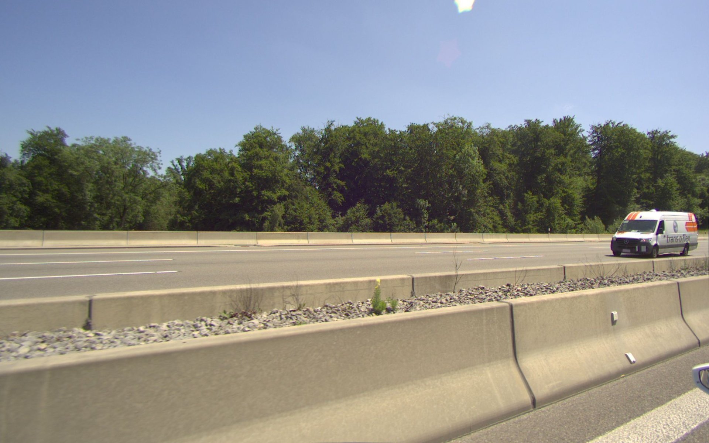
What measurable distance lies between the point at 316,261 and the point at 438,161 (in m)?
58.0

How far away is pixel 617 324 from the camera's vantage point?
4.14m

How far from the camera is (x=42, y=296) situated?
6.65m

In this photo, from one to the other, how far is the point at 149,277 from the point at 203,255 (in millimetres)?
5436

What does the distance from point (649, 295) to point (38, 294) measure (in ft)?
32.8

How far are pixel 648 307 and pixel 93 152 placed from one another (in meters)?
77.3

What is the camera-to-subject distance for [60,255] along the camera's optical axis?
13598 mm

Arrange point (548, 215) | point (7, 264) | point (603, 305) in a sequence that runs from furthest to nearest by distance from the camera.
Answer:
point (548, 215) > point (7, 264) > point (603, 305)

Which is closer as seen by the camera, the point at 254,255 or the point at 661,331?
the point at 661,331

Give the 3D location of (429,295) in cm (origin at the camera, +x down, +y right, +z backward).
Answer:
(88, 92, -464)

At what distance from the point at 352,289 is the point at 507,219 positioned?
252 ft

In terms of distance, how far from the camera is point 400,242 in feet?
88.5

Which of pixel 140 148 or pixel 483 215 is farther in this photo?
pixel 140 148

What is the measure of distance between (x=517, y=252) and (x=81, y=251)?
20668 mm

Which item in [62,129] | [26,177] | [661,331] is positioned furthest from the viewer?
[62,129]

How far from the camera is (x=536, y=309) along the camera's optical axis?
3.43 meters

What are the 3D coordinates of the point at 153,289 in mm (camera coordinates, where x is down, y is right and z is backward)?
(1290, -4182, -7454)

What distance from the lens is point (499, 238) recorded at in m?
34.4

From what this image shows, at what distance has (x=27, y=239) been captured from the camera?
695 inches

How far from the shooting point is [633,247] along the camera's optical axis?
69.9 feet

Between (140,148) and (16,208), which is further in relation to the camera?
(140,148)

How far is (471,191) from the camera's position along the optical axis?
69010 millimetres

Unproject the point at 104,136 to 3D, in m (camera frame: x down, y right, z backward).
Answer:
(-15.16, -45.49, -65.46)
